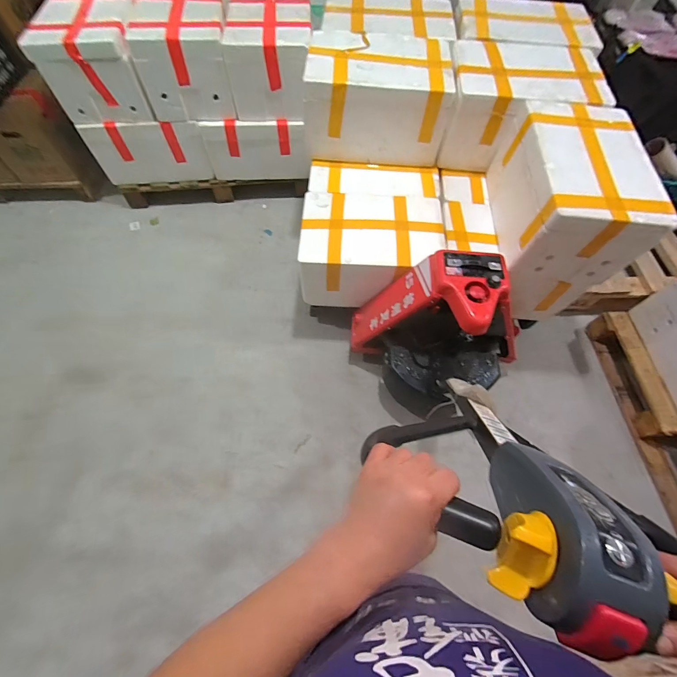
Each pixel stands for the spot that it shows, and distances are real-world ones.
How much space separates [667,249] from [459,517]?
223.2cm

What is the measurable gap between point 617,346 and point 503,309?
920mm

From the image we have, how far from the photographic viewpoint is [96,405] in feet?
4.407

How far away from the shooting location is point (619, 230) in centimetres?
96.4

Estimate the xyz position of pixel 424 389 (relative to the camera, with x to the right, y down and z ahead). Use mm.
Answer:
(309, 186, 1204)

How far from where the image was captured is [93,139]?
5.027 feet

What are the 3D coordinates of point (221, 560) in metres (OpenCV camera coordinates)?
(-0.410, 0.776, 1.166)

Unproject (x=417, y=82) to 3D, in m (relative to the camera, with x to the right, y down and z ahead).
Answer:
(0.278, -0.897, 1.168)

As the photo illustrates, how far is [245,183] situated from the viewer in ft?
5.927

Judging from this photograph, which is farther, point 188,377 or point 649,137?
point 649,137

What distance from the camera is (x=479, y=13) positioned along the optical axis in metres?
1.428

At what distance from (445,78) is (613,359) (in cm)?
143.6

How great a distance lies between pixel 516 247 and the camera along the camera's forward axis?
117.5 centimetres

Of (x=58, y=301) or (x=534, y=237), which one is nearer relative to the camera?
(x=534, y=237)

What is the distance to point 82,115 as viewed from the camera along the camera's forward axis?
143.8cm

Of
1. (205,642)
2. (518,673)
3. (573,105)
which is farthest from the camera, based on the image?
(573,105)

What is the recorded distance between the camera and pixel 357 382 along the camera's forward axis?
4.817 feet

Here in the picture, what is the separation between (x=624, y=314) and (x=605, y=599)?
5.619ft

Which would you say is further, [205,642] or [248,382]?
[248,382]

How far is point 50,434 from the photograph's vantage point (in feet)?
4.352

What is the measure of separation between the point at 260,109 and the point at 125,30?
0.541 metres

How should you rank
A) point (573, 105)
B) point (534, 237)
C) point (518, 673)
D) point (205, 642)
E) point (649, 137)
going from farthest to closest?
point (649, 137), point (573, 105), point (534, 237), point (205, 642), point (518, 673)

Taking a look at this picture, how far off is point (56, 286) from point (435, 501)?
6.947 ft
